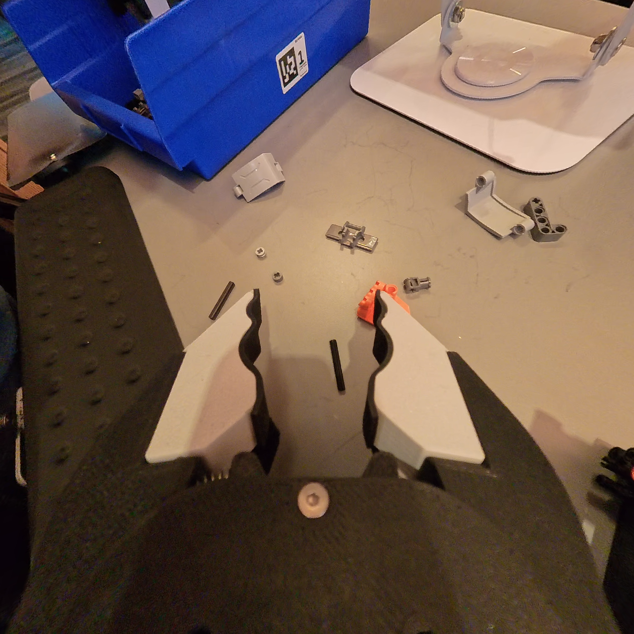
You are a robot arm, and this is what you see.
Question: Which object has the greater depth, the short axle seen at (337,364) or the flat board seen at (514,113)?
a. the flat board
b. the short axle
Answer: a

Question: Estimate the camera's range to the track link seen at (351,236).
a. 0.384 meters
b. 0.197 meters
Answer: b

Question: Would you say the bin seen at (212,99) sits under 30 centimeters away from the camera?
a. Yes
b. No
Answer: a

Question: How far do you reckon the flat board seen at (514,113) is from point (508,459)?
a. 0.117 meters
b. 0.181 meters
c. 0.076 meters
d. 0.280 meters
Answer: d

